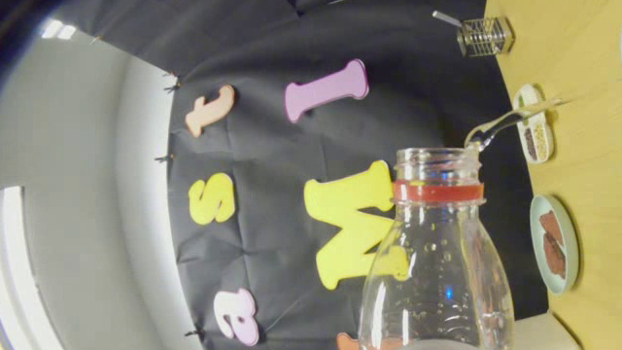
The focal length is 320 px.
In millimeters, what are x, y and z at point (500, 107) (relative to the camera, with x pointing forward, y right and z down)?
(723, 470, -230)

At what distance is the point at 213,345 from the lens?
4.040ft

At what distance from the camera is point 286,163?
1.07 m

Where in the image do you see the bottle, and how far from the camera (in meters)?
(436, 318), 0.076 meters

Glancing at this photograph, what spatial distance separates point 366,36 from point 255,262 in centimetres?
95.3

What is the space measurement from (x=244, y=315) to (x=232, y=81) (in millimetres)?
1061

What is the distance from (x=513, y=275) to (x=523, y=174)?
299 mm

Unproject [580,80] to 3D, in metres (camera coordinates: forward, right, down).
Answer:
(0.280, 0.309, -0.165)

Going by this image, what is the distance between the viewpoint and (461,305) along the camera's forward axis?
0.07 metres

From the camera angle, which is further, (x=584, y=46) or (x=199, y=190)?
(x=199, y=190)

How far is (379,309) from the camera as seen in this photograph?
8.7cm

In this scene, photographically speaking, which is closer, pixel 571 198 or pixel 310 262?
pixel 571 198

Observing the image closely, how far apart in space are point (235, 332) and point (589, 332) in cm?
123.4

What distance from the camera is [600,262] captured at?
0.933ft

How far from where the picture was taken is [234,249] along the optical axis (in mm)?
1166

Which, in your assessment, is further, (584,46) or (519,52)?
(519,52)

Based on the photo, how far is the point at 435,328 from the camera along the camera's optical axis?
0.07 metres

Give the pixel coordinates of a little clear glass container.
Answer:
(485, 36)

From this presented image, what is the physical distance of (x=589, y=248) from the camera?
1.037 feet

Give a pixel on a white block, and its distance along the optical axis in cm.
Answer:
[548, 349], 33.7 cm

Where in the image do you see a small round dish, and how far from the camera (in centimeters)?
(554,243), 42.4 centimeters

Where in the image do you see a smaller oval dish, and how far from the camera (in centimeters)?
(535, 125), 46.4 centimeters
